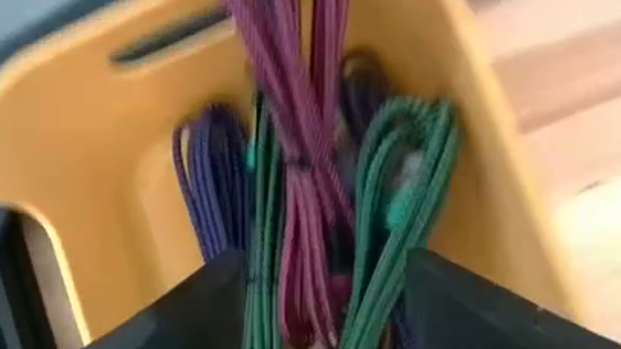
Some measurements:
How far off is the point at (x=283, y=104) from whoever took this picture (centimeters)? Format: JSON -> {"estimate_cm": 14.6}
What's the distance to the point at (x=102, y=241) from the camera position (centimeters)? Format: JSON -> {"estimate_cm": 18.3}
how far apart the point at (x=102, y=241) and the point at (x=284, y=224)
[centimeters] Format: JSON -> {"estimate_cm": 7.1}
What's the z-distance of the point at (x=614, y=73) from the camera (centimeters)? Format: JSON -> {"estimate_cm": 18.3}
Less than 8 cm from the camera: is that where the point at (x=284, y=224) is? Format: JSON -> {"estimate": false}
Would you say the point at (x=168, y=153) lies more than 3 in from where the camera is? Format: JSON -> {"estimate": true}
